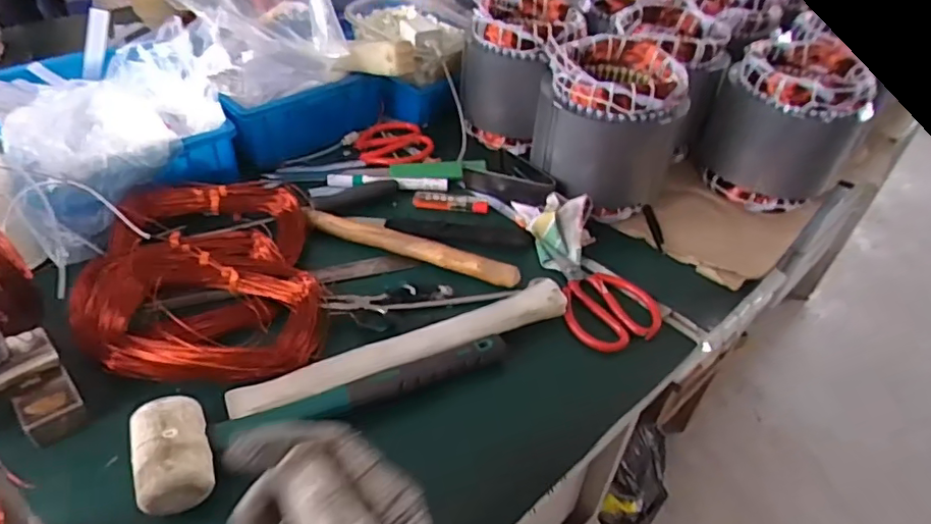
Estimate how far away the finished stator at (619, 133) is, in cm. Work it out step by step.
Opposite edges: (613, 34), (613, 213)
Real size across the view ≈ 19.9 cm
Size in pixels = 213 − 34 = 179 px
Focal length ≈ 580 px
Distance from the camera = focal length × real size ÷ size in pixels = 580 × 19.9 ÷ 179 = 64.5 cm
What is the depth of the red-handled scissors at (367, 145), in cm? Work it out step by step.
Opposite edges: (266, 175), (434, 143)
Real size across the view ≈ 21.9 cm
Size in pixels = √((434 − 266)² + (175 − 143)²) = 171 px
Distance from the camera = focal length × real size ÷ size in pixels = 580 × 21.9 ÷ 171 = 74.3 cm
